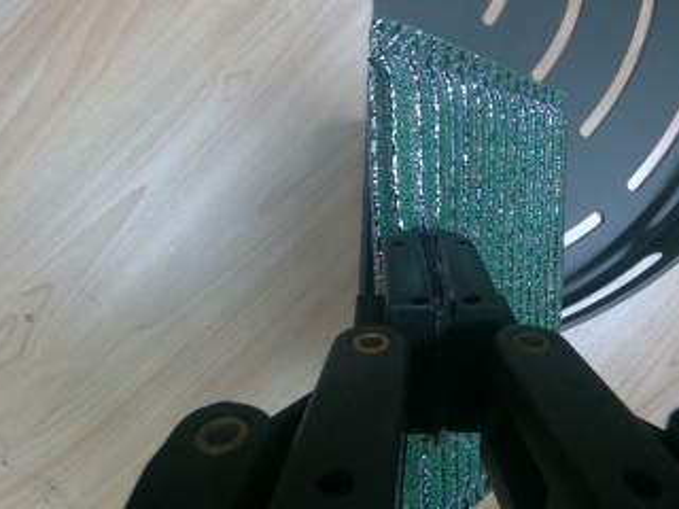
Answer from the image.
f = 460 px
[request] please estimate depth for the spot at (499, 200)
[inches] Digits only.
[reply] 6.3
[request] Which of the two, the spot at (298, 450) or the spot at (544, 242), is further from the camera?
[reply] spot at (544, 242)
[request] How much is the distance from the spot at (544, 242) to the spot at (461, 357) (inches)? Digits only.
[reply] 4.4
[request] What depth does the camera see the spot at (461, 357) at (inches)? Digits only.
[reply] 3.2
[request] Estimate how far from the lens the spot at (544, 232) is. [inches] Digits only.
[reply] 6.8
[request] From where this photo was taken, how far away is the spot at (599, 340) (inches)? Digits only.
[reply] 9.6
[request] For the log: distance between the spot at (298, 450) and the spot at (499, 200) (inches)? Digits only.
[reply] 5.1
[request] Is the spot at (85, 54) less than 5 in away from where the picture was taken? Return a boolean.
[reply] false
